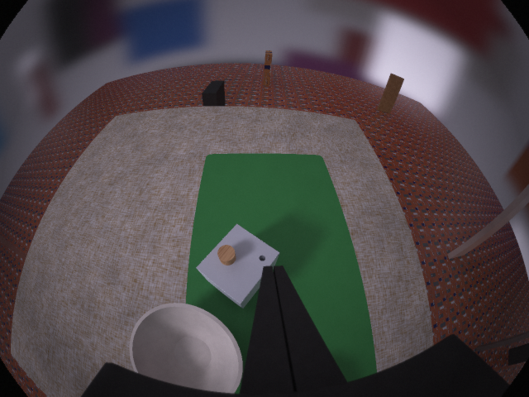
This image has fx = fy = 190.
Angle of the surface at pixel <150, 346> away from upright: 40 degrees
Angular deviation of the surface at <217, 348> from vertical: 46 degrees
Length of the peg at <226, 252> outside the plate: 17mm
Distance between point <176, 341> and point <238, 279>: 147mm
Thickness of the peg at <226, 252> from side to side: 21mm
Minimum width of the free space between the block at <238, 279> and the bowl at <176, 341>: 31mm
